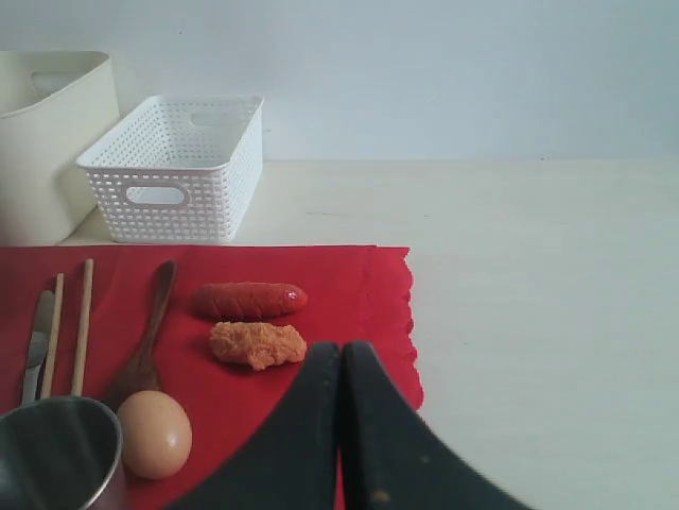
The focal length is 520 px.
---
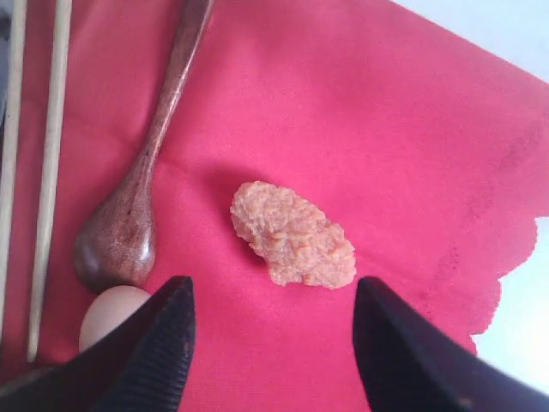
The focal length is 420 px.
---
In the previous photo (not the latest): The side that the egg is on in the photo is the left.
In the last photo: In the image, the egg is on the left.
